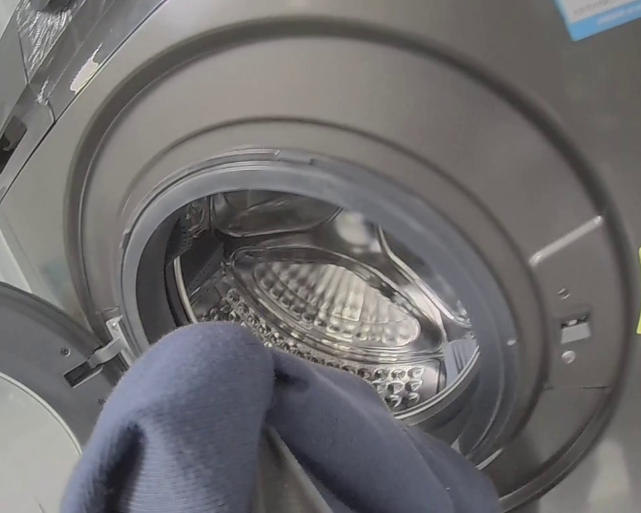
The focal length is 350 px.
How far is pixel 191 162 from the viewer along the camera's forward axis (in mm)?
207

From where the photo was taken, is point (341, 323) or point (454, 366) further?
point (341, 323)

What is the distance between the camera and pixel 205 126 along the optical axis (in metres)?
0.19

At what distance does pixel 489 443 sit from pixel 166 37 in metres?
0.33

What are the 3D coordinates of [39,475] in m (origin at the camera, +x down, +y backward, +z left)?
(0.245, -0.254, 0.276)

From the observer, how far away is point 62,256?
29.4 cm

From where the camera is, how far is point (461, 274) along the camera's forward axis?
7.25 inches

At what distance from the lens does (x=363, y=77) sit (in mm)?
156

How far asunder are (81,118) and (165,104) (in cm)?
7.9

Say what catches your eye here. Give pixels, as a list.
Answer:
- garment (182,445)

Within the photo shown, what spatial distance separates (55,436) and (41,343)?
0.10 m

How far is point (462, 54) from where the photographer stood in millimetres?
137

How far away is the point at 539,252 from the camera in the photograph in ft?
0.56

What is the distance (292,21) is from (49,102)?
8.13 inches

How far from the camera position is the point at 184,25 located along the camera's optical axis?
156 mm

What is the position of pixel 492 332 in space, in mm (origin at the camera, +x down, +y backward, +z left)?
(42, -193, -97)

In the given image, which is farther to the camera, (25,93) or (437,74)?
(25,93)

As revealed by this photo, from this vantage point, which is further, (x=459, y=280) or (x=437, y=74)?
(x=459, y=280)
